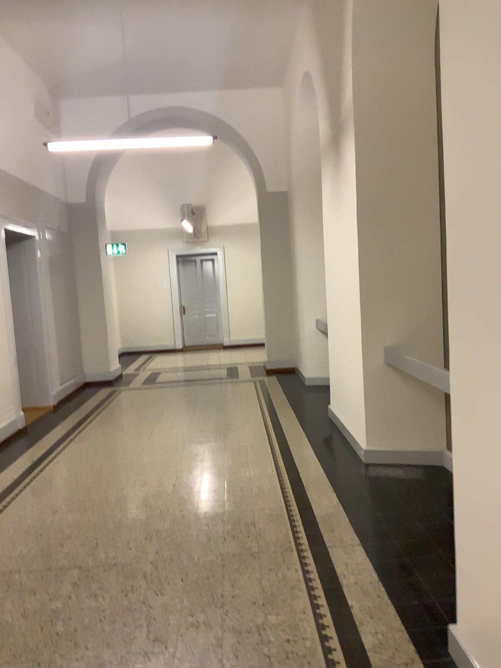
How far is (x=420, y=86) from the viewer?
13.7 feet

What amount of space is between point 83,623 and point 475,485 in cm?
183

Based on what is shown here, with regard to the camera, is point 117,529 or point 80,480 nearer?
point 117,529

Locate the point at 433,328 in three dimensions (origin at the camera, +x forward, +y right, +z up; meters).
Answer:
(4.42, 1.46, -0.02)

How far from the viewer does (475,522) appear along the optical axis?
78.0 inches

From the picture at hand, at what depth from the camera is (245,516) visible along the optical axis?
3.62 m

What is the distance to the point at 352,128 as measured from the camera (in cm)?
448

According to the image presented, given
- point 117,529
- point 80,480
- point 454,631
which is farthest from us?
point 80,480

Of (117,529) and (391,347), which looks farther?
(391,347)

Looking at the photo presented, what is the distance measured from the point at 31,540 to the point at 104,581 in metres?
0.78

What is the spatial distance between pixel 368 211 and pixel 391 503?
7.32 feet

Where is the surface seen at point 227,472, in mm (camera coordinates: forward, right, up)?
(4375, -176, -1148)

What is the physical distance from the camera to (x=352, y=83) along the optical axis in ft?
14.6

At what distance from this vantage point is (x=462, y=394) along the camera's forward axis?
2.05 meters

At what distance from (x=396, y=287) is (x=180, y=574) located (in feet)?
8.81

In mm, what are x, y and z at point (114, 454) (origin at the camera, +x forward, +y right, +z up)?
(4773, -1157, -1095)

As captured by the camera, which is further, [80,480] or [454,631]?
[80,480]

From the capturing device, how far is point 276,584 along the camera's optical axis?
279cm

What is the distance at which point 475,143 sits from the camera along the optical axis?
5.91ft

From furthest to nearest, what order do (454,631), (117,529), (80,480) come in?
1. (80,480)
2. (117,529)
3. (454,631)

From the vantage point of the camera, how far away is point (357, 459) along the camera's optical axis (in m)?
4.47

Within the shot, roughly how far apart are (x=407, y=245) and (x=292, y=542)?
2432 mm

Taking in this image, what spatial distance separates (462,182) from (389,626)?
1.85 meters
